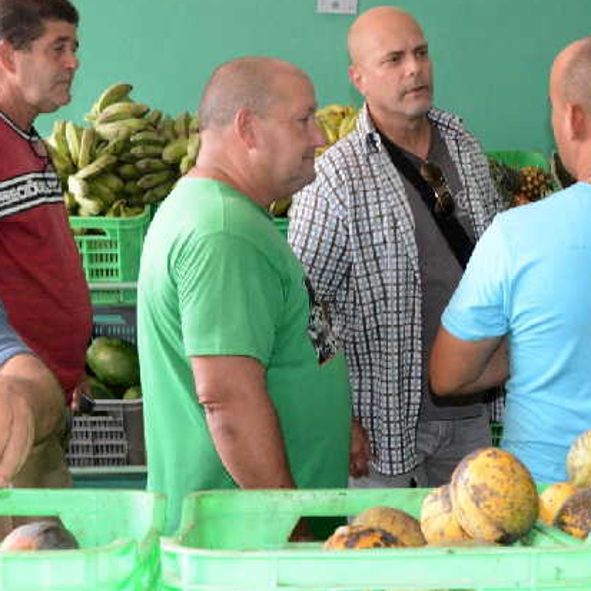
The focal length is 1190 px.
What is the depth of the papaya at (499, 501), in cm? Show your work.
Edges: (493, 447), (493, 542)
True span ≈ 11.3 cm
Span in pixels = 542 − 447 = 95 px
Distance = focal length × true span / span in pixels = 1190 × 11.3 / 95 = 141.5 cm
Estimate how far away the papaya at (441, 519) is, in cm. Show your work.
Edges: (430, 489), (451, 545)
True span ≈ 7.3 cm
Span in pixels = √((451 − 430)² + (545 − 489)²) = 60 px
Distance = focal length × true span / span in pixels = 1190 × 7.3 / 60 = 144.8 cm
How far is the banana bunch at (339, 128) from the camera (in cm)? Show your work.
Edges: (327, 105), (327, 150)
True span ≈ 18.8 cm
Span in pixels = 150 − 105 = 45 px
Distance = focal length × true span / span in pixels = 1190 × 18.8 / 45 = 497.2 cm
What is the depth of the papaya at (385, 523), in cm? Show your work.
Edges: (358, 514), (425, 543)
True span ≈ 9.1 cm
Span in pixels = √((425 − 358)² + (543 − 514)²) = 73 px
Distance = focal length × true span / span in pixels = 1190 × 9.1 / 73 = 148.3 cm
